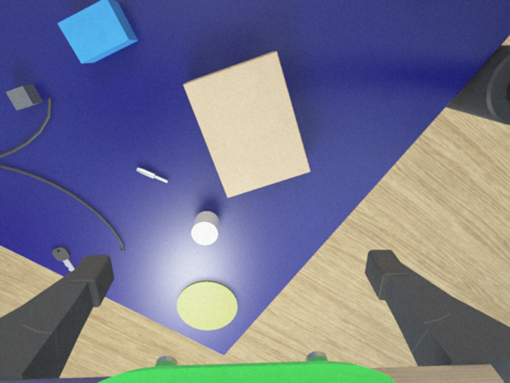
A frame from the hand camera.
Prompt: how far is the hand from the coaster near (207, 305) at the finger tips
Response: I'd put it at 40.8 cm.

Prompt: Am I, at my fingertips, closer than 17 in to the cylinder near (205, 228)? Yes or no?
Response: Yes

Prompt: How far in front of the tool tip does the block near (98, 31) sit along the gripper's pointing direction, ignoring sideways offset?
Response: 27.1 cm ahead.

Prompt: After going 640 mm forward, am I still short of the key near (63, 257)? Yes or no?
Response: No

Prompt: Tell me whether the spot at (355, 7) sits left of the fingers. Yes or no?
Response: No

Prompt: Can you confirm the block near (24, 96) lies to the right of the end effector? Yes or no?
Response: No

